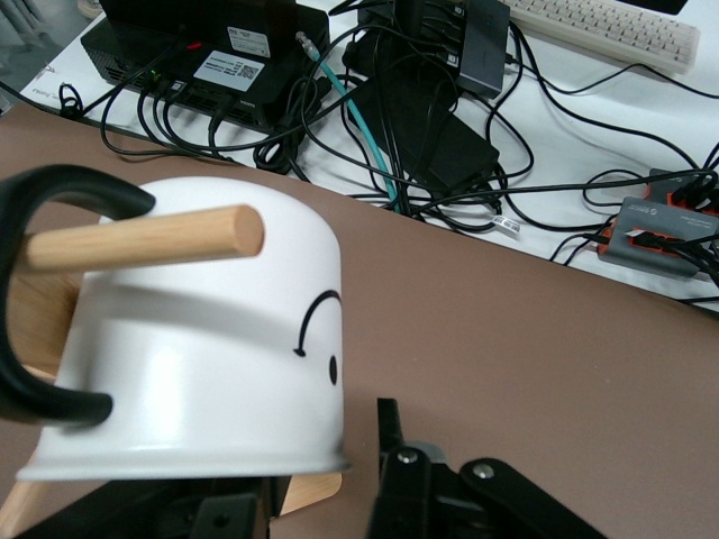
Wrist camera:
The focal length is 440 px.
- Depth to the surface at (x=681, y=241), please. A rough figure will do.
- 41 cm.
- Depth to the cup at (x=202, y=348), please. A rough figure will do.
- 11 cm.
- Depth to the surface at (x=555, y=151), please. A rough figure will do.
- 54 cm.
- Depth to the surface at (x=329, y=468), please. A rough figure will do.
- 12 cm.
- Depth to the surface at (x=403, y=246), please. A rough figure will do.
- 46 cm.
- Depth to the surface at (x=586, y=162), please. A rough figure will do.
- 53 cm.
